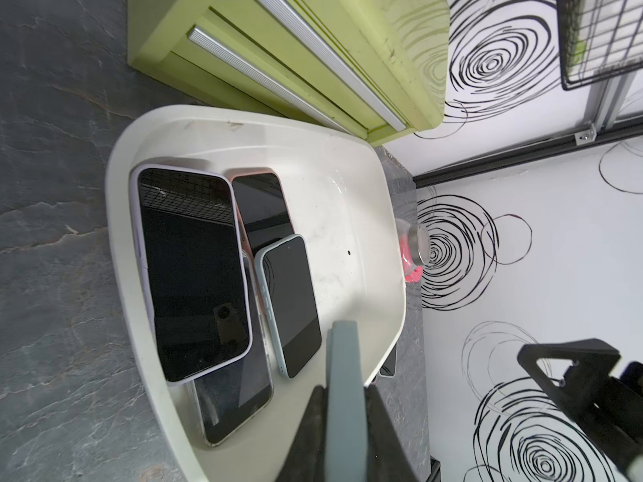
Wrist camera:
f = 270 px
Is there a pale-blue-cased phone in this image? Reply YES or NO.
YES.
